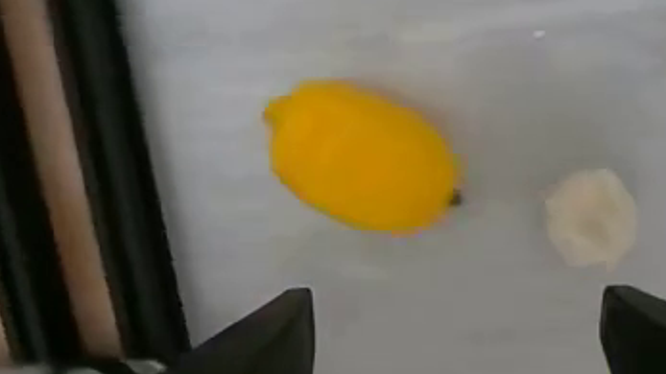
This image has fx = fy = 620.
Query: Can you see whether point (254,353) or point (79,236) is farther from the camera?
Result: point (79,236)
Query: Can you see whether point (0,317) or point (544,371) is farther from the camera?
Result: point (0,317)
Query: Can you tell how far point (298,246) is from the camera (cm)? Just the number.
Result: 26.4
Query: For this image, determine the depth of point (231,194). Give it in cm. Just the number.
Result: 26.8
